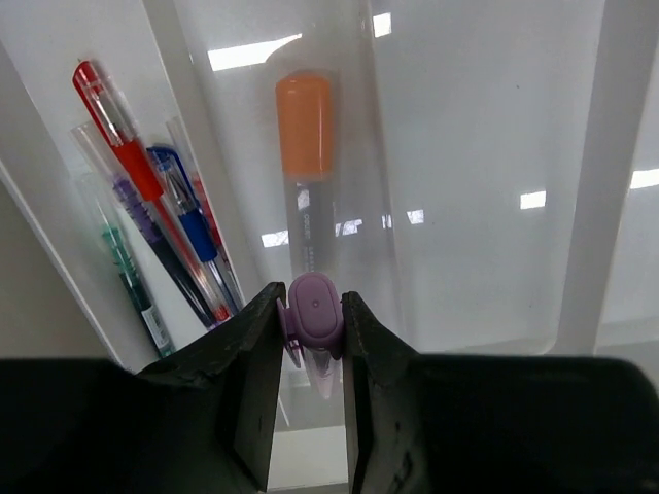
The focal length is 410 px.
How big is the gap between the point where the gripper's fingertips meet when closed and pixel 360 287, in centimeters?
9.4

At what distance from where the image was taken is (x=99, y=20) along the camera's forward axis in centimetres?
17.0

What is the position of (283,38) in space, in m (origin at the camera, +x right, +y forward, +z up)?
(-0.020, 0.174, 0.092)

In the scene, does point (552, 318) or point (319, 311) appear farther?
point (552, 318)

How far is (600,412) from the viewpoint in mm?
31

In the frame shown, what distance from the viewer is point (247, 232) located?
0.220 metres

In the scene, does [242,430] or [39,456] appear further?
[242,430]

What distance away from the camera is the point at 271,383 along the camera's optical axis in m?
0.114

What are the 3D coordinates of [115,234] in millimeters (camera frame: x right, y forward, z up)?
(-115, 217, 9)

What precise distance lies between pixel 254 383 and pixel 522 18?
18.2 centimetres

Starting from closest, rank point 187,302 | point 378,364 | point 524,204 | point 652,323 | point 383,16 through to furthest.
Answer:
point 378,364, point 383,16, point 524,204, point 187,302, point 652,323

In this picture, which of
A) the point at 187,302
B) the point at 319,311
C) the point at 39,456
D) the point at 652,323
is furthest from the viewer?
the point at 652,323

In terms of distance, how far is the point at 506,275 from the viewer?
0.238 meters

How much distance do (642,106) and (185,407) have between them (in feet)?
0.771

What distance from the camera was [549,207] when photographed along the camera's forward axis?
0.216 metres

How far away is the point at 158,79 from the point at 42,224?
0.278 feet

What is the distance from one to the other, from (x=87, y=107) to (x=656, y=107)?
267 millimetres

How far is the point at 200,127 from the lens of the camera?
179mm

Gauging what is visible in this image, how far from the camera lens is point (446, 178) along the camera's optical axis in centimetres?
20.7

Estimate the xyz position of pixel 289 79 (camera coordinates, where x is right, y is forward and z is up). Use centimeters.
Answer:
(-1.7, 16.9, 7.2)

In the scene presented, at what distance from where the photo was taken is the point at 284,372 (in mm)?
275

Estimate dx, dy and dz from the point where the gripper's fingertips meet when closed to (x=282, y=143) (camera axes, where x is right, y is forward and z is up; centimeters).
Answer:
(-1.5, 3.3, 6.5)

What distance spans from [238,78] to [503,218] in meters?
0.153

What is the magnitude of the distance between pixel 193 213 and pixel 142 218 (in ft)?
0.089

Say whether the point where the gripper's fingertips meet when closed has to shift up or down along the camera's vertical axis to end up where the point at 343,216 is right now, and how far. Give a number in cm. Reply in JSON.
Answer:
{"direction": "up", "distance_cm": 3.5}

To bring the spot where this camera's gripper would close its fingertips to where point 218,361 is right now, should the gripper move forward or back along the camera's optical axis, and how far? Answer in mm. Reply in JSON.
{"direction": "back", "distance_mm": 71}
